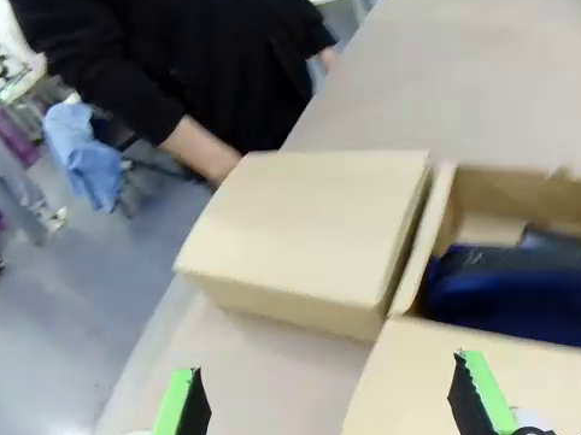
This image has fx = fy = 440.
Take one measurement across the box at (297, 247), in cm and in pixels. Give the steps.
Actual span ≈ 18.7 cm
Opposite edges: (280, 319), (320, 153)
Span in the image = √((320 − 280)² + (319 − 153)²) = 171 px
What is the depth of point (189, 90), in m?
0.635
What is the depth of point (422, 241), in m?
0.370
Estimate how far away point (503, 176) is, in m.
0.403
